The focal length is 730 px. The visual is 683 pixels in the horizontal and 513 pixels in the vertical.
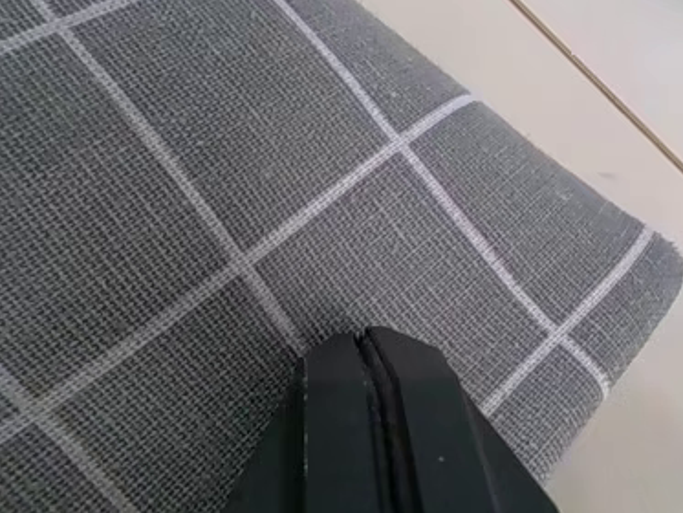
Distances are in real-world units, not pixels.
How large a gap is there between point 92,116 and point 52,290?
26 mm

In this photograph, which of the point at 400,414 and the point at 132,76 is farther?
the point at 132,76

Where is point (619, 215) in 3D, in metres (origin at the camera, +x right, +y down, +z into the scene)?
(0.050, -0.007, 0.132)

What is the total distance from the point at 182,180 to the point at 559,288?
0.06 metres

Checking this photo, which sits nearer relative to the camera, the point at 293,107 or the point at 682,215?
the point at 293,107

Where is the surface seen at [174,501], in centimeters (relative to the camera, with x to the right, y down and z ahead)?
(-1.9, 2.7, 7.8)

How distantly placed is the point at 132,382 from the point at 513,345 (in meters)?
0.06

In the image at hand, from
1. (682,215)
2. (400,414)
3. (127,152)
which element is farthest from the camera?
(682,215)

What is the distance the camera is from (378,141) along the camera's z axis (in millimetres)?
115

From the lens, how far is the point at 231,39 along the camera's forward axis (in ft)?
0.37

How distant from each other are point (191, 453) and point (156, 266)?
0.95 inches

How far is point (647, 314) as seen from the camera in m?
0.12

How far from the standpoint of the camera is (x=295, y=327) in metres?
0.10

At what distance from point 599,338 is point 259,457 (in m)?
0.07

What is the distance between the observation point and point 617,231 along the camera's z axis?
12.9 centimetres

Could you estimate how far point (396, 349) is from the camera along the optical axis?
3.44 inches

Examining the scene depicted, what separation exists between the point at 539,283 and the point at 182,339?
0.06 m

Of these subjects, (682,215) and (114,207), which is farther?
(682,215)

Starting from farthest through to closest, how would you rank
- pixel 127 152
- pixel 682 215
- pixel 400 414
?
1. pixel 682 215
2. pixel 127 152
3. pixel 400 414

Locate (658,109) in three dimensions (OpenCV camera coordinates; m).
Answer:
(0.103, -0.048, 0.240)

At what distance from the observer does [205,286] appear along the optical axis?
93 mm

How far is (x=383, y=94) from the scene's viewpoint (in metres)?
0.12

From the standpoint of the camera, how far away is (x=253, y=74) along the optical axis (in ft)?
0.37
